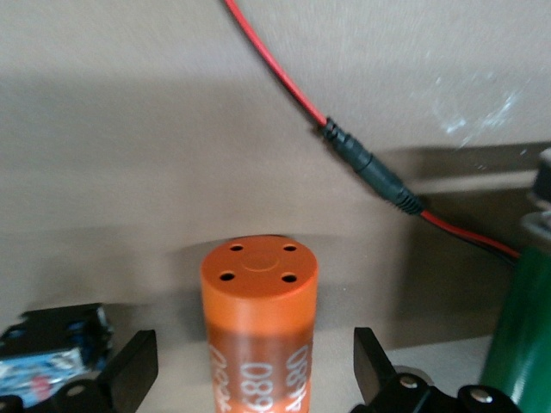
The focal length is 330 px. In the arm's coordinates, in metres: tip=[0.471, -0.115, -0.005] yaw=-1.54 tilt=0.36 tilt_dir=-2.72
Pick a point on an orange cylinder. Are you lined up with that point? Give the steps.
Orange cylinder: pixel (259, 280)
Spot straight below the gripper: (257, 336)
Gap right in the image ≈ 0.002 m
Gap up in the image ≈ 0.052 m
Image right, in the arm's axes = (cos(yaw), sin(yaw)) = (cos(-1.54), sin(-1.54)) = (0.031, -1.000)
Image up, in the arm's axes = (-sin(yaw), cos(yaw)) = (1.000, 0.031)
Move = gap right × image right + gap up × image up = 0.002 × (0.031, -1.000) + 0.052 × (1.000, 0.031) = (0.052, 0.000) m
New position = tip + move = (0.471, -0.115) + (0.052, 0.000) = (0.523, -0.115) m
Distance to move = √(0.052² + 0.000²) = 0.052 m
Lined up (within 0.02 m)? 0.052 ≥ 0.02, so no
